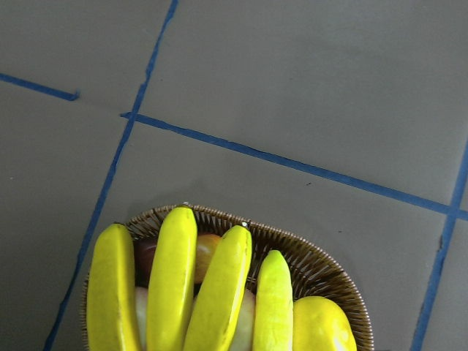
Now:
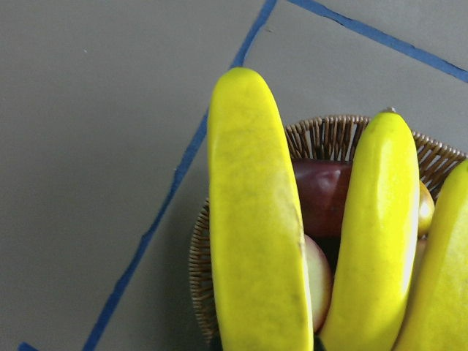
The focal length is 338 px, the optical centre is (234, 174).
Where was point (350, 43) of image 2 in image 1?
[185, 145]
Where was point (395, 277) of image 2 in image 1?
[169, 318]
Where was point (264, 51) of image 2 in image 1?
[129, 160]
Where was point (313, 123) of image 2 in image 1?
[147, 214]
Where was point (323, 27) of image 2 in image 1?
[166, 137]
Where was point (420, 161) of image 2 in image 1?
[226, 227]
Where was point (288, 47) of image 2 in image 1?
[144, 155]
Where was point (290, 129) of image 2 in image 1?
[133, 220]
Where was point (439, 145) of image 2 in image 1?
[229, 217]
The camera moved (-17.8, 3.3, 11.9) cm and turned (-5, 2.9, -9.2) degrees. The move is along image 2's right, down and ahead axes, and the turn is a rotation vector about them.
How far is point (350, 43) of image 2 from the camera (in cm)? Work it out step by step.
Same point in image 1: (185, 145)
Lens distortion: small
Corrected for the turn = (185, 145) rotated by (5, -2.9, 9.2) degrees = (175, 106)
Parallax in x = 175 - 350 = -175 px
Pixels from centre = 175 - 234 = -59 px
Depth = (focal length * move right - pixels from centre * move ahead) / parallax = (338 * (-17.8) - (-59) * 11.9) / (-175) = (-6016.4 - (-702.1)) / (-175) = -5314.3 / (-175) = 30.4 cm
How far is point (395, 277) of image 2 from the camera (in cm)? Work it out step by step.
Same point in image 1: (169, 318)
Lens distortion: small
Corrected for the turn = (169, 318) rotated by (5, -2.9, 9.2) degrees = (134, 273)
Parallax in x = 134 - 395 = -261 px
Pixels from centre = 134 - 234 = -100 px
Depth = (focal length * move right - pixels from centre * move ahead) / parallax = (338 * (-17.8) - (-100) * 11.9) / (-261) = (-6016.4 - (-1190)) / (-261) = -4826.4 / (-261) = 18.5 cm
